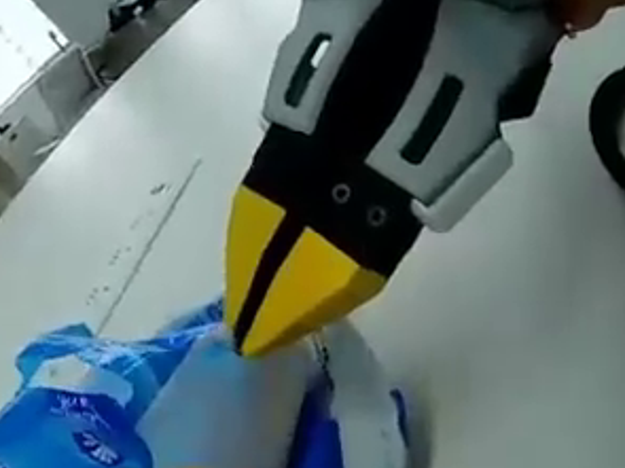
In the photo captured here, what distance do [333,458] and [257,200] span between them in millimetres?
92

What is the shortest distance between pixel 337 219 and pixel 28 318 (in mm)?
374

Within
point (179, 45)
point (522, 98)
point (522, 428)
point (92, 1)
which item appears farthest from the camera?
point (92, 1)

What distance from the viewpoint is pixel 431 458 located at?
146 millimetres

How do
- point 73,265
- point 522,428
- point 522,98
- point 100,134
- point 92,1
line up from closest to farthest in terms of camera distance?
point 522,98 < point 522,428 < point 73,265 < point 100,134 < point 92,1

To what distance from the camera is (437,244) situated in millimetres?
215

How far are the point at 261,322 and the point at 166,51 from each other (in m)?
1.010

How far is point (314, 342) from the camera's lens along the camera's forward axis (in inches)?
6.96

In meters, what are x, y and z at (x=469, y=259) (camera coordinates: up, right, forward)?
(-0.010, 0.074, 0.200)

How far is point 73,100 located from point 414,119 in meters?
2.579

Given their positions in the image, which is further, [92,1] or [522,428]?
[92,1]

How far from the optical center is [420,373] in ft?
0.566

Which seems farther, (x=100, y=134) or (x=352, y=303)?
(x=100, y=134)

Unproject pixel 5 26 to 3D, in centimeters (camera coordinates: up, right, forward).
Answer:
(180.2, -235.3, 275.4)

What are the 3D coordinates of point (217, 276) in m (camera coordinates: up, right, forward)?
(-0.027, -0.060, 0.276)

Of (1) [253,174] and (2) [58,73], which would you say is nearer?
(1) [253,174]

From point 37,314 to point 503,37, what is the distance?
1.386 feet

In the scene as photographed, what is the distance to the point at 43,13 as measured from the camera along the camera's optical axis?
259.3cm

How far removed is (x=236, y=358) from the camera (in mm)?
137

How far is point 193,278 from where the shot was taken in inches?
11.26

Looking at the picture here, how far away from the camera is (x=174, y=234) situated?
1.108 feet

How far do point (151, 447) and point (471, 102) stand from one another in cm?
12.8

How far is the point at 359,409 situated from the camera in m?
0.153
